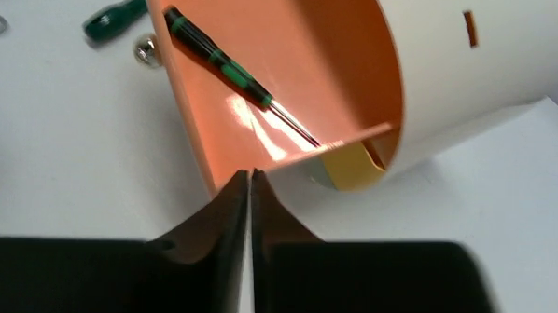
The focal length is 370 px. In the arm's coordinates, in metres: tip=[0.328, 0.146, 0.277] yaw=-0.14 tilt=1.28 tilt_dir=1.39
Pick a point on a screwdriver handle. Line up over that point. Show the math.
Screwdriver handle: at (114, 19)
Where the gripper would land: (225, 246)
Offset right in the image ≈ -0.146 m
Offset up in the image ≈ 0.255 m
Image right, in the arm's axes = (cos(yaw), sin(yaw)) = (cos(-0.14), sin(-0.14)) = (0.990, -0.140)
Image up, in the arm's axes = (-sin(yaw), cos(yaw)) = (0.140, 0.990)
Move = offset right × image right + offset up × image up = -0.146 × (0.990, -0.140) + 0.255 × (0.140, 0.990) = (-0.109, 0.273) m
Target = tip + move = (0.328, 0.146) + (-0.109, 0.273) = (0.219, 0.419) m
Length of the move = √((-0.109)² + 0.273²) = 0.294 m
Lined up to begin with (within 0.02 m)? 0.294 ≥ 0.02, so no
